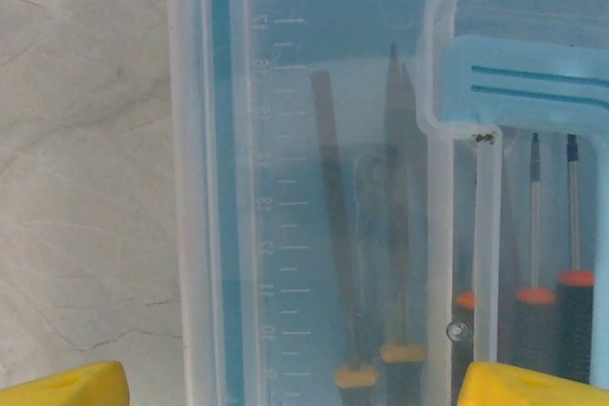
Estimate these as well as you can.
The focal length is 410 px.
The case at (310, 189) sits 5 in from the gripper's fingertips.
